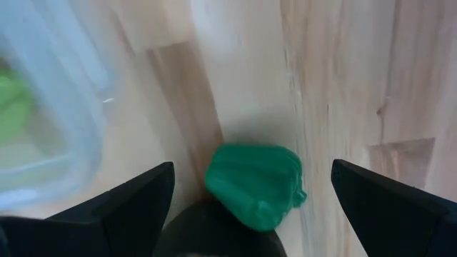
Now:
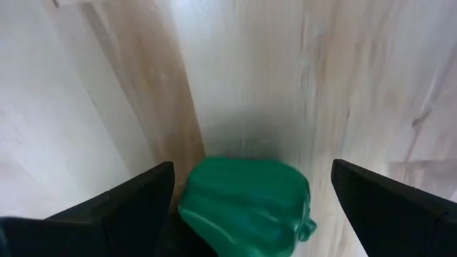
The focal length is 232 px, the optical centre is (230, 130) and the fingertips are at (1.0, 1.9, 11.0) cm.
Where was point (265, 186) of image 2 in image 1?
[270, 160]
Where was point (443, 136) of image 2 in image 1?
[404, 121]
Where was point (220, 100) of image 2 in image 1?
[234, 107]
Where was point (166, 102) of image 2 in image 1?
[198, 112]
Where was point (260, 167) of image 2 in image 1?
[265, 149]
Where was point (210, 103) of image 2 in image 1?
[228, 112]
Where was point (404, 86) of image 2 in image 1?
[363, 85]
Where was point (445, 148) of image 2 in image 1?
[408, 131]
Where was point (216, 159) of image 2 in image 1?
[232, 146]
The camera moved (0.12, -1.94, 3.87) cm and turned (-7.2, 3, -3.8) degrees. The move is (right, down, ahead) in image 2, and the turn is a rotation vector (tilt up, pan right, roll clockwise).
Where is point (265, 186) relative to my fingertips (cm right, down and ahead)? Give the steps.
Same point in image 1: (270, 160)
Lens distortion: small
Without the rotation = (270, 160) rotated by (7.2, -3, 3.8) degrees = (256, 133)
Disparity in y = 133 - 186 = -53 px
Pixels from centre = 133 - 130 = 3 px
Depth = (focal length * move down - pixels from centre * move ahead) / disparity = (232 * (-1.94) - 3 * 3.87) / (-53) = (-450.08 - 11.61) / (-53) = -461.69 / (-53) = 8.7 cm
Right of the camera = (x - centre x) * depth / focal length = (265 - 230) * 8.7 / 232 = 1.3 cm
Down from the camera = (y - centre y) * depth / focal length = (186 - 130) * 8.7 / 232 = 2.1 cm
Offset = (right, down, depth) - fingertips = (1.3, 2.1, 8.7) - (1.0, 1.9, 11.0) = (0.3, 0.2, -2.3) cm
Between the fingers? yes
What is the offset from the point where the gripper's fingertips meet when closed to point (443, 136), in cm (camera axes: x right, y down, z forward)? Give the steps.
Same point in image 1: (404, 121)
Lens distortion: small
Without the rotation = (404, 121) rotated by (7.2, -3, 3.8) degrees = (388, 103)
Disparity in x = 388 - 443 = -55 px
Pixels from centre = 388 - 230 = 158 px
Depth = (focal length * move right - pixels from centre * move ahead) / disparity = (232 * 0.12 - 158 * 3.87) / (-55) = (27.84 - 611.46) / (-55) = -583.62 / (-55) = 10.6 cm
Right of the camera: about 9.9 cm
Down from the camera: about 0.3 cm
Offset = (right, down, depth) - fingertips = (9.9, 0.3, 10.6) - (1.0, 1.9, 11.0) = (8.9, -1.6, -0.4) cm
Between the fingers? no
